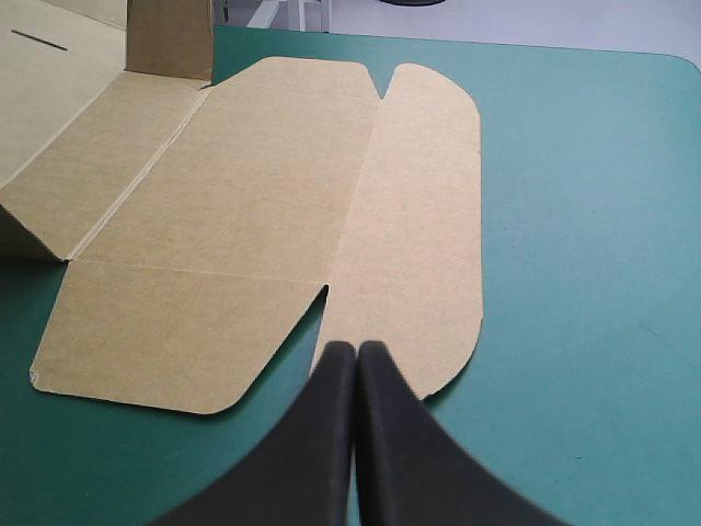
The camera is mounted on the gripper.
[INFO] the spot at pixel (x=279, y=48) distance from viewpoint: 54.4 cm
[INFO] estimated depth of the spot at pixel (x=590, y=378): 27.1 cm
[INFO] the spot at pixel (x=145, y=496) observed depth: 22.2 cm
[INFO] the spot at pixel (x=93, y=496) distance to camera: 22.1 cm
[INFO] camera-to-spot at pixel (x=682, y=66) distance: 55.7 cm
